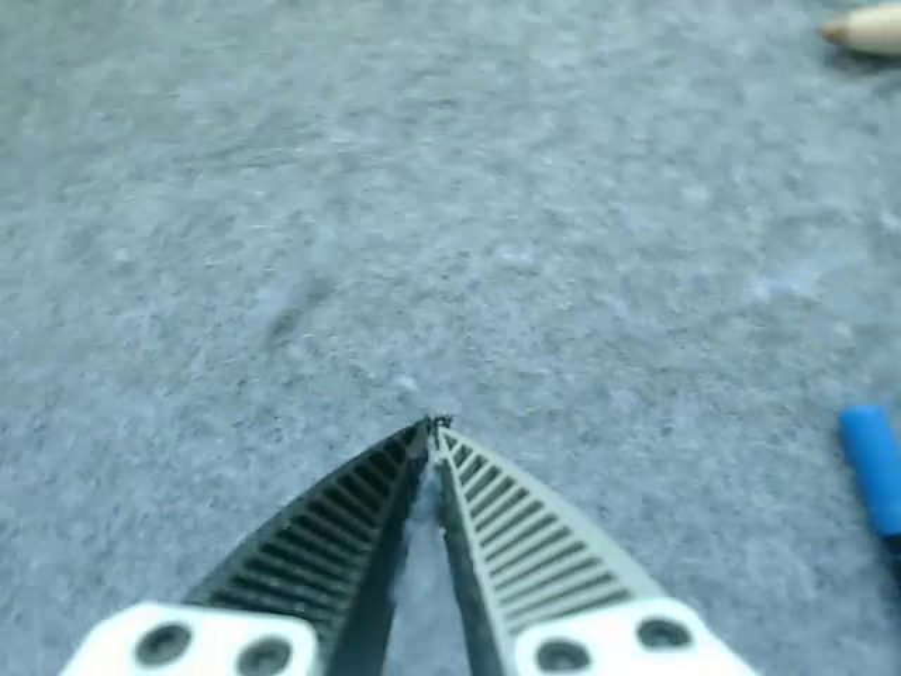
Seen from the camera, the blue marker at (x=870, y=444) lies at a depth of 13.5 cm.
